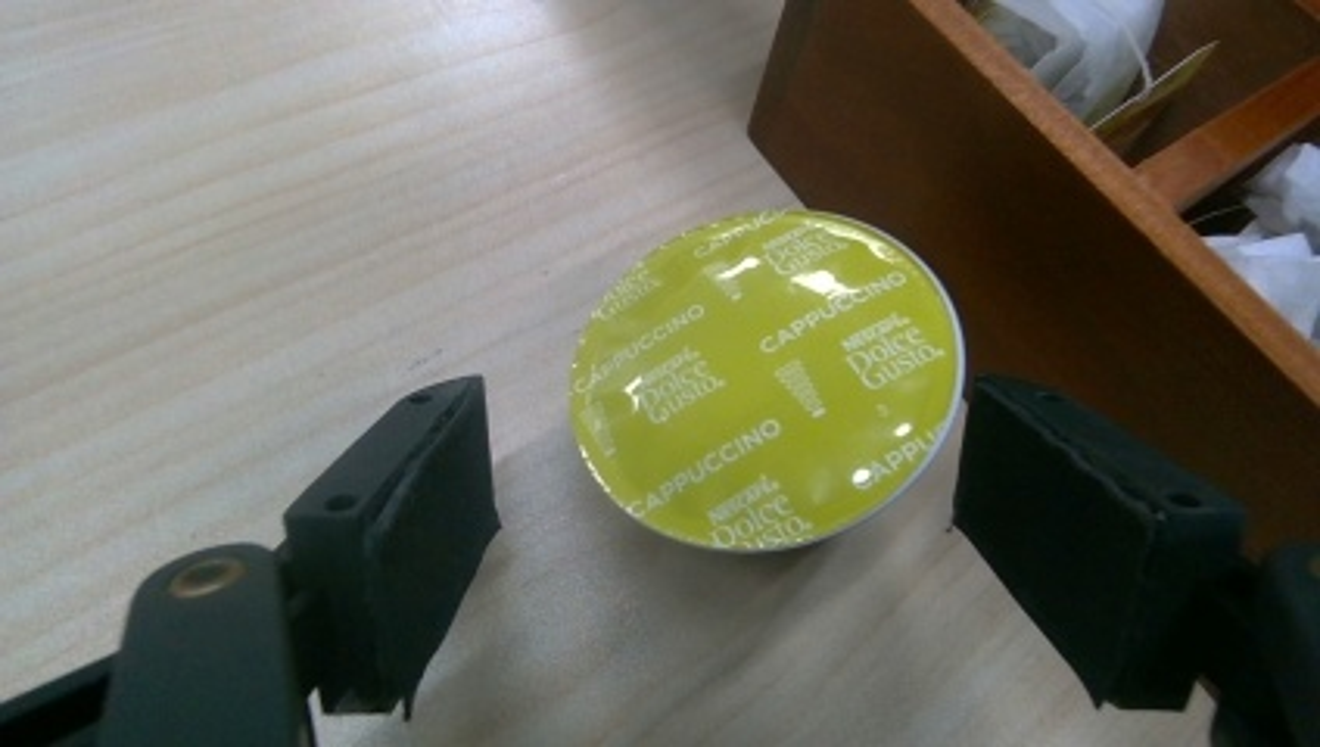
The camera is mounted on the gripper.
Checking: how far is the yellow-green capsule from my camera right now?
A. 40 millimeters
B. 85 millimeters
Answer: B
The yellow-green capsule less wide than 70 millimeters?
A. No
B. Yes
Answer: B
